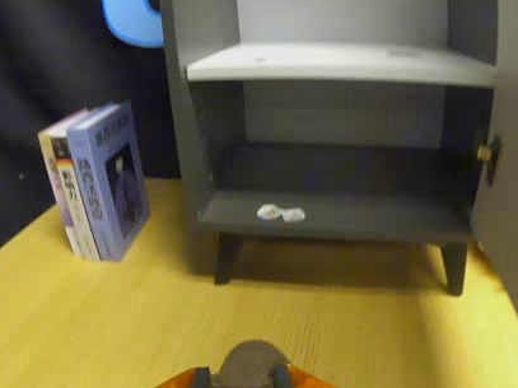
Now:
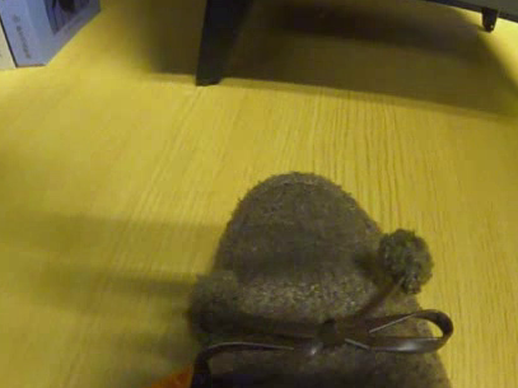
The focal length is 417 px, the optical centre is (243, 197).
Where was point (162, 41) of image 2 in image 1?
[193, 251]
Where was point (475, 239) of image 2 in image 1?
[358, 368]
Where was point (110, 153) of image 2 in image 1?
[167, 325]
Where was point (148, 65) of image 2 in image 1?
[186, 268]
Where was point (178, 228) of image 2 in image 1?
[203, 365]
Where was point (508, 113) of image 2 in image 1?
[411, 286]
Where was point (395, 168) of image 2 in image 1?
[320, 333]
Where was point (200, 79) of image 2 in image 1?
[217, 280]
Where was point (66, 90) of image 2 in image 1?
[137, 283]
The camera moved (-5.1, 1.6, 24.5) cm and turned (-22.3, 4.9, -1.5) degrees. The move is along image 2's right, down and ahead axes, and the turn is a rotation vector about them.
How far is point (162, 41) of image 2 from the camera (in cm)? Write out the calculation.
Same point in image 1: (193, 251)
Lens distortion: too large to triangulate
Estimated depth: about 38.3 cm
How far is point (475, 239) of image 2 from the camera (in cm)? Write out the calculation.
Same point in image 1: (358, 368)
Lens distortion: too large to triangulate
Estimated depth: about 21.2 cm
